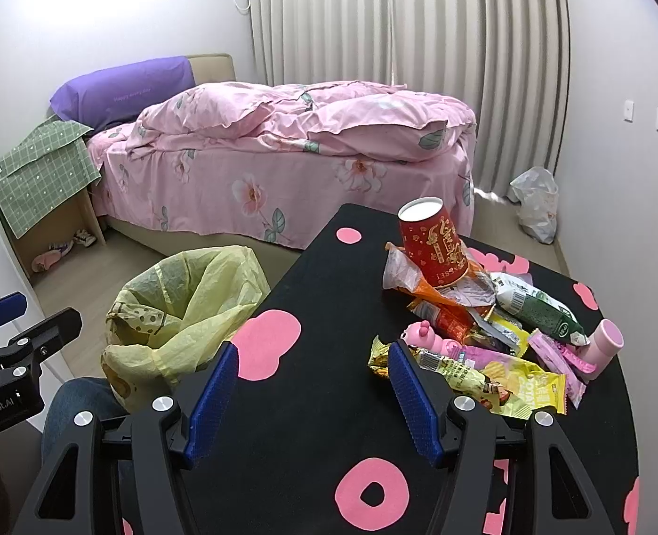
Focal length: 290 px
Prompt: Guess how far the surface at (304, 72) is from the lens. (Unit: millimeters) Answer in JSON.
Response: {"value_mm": 2189}

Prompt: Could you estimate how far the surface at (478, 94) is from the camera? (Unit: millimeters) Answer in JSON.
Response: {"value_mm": 1664}

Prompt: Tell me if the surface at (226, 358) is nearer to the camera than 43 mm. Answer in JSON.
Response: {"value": false}

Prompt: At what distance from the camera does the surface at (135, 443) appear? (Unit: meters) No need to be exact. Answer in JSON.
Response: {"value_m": 0.05}

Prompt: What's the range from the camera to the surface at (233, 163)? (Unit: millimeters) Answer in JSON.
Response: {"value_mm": 710}

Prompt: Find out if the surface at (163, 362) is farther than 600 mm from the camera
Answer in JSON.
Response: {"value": false}

